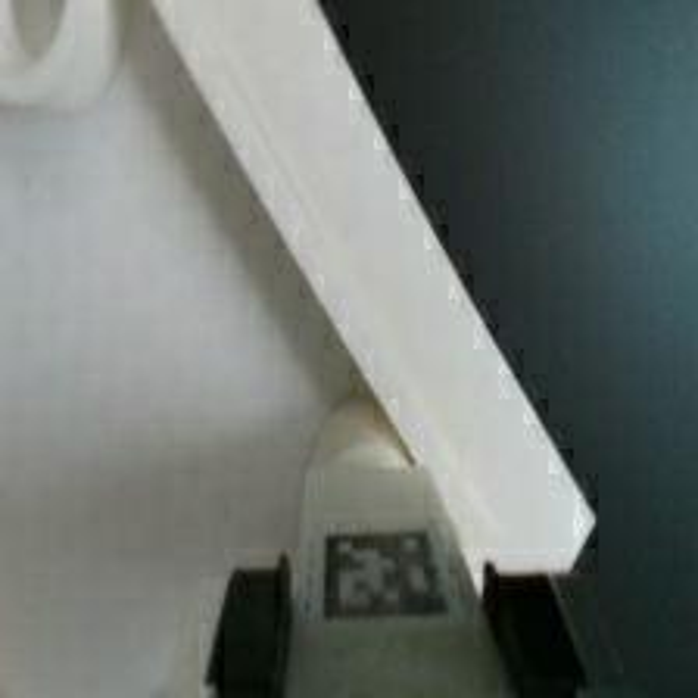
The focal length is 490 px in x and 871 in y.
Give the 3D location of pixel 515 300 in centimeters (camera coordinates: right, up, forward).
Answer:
(5.1, 0.8, 15.5)

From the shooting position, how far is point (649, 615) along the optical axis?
6.72 inches

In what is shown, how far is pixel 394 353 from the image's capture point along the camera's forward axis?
0.125 meters

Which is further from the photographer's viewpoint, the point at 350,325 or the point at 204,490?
the point at 204,490

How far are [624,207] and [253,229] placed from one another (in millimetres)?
115

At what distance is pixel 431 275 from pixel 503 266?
41 millimetres

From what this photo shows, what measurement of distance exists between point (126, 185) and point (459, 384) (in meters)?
0.099

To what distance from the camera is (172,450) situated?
5.93 inches

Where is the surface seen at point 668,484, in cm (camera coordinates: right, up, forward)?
(10.5, -2.7, 16.6)

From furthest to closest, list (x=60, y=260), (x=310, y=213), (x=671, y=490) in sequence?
1. (x=671, y=490)
2. (x=60, y=260)
3. (x=310, y=213)

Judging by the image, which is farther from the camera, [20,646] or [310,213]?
[20,646]

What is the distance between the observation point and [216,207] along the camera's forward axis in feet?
0.471

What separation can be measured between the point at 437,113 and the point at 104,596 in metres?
0.132

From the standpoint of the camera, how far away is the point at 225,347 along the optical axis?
0.148 meters

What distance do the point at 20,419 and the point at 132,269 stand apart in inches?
1.68

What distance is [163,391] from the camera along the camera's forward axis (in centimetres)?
14.9

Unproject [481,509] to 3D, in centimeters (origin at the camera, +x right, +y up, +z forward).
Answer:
(3.4, -2.5, 13.1)

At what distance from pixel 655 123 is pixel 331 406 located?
11.1 centimetres

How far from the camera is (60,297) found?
0.144 metres

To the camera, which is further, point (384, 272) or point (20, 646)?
point (20, 646)

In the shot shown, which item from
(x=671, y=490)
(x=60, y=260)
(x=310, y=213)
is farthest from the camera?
(x=671, y=490)

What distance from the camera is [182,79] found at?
0.139 meters

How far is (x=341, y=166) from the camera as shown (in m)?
0.118
